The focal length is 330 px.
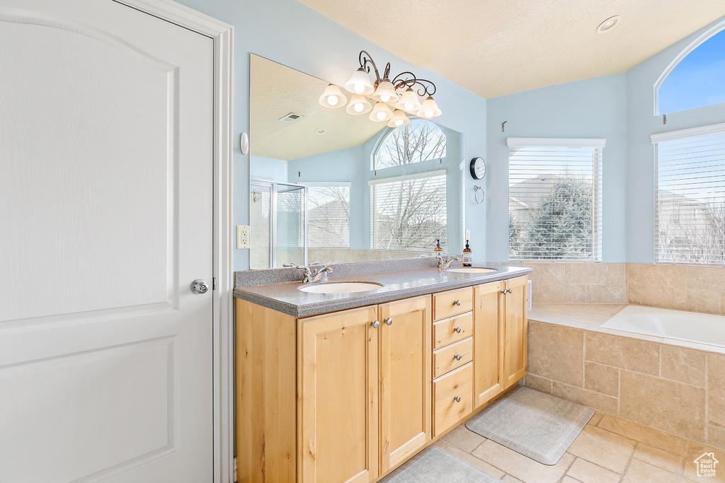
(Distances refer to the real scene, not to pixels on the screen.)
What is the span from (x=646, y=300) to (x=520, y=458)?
2.14 metres

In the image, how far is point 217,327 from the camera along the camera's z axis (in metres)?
1.53

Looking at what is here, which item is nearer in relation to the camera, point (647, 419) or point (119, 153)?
point (119, 153)

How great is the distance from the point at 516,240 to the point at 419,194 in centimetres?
130

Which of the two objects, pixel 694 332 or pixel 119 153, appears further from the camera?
pixel 694 332

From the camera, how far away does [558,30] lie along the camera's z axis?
2326 mm

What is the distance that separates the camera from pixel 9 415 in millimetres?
1115

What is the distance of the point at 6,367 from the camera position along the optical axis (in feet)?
3.65

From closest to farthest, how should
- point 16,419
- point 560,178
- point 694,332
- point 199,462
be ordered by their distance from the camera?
point 16,419
point 199,462
point 694,332
point 560,178

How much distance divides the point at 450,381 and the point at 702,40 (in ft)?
11.0

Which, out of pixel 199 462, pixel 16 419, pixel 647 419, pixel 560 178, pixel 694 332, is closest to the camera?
pixel 16 419

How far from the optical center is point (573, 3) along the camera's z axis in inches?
80.2

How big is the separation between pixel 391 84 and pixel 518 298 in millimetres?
1750

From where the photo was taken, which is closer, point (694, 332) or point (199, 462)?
point (199, 462)

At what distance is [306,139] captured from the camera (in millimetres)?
1926

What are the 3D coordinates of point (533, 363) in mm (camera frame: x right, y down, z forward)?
(1321, 946, 2578)

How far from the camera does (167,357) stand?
1419 mm

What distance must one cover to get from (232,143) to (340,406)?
4.18ft

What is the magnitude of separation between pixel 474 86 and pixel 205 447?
3.28 meters

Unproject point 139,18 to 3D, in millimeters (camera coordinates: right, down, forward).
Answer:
(-892, -896, 1337)

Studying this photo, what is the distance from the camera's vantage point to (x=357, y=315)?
1369 millimetres

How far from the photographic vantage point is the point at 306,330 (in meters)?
1.21

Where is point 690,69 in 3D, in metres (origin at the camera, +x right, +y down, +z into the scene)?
(2.67, -1.40, 2.71)
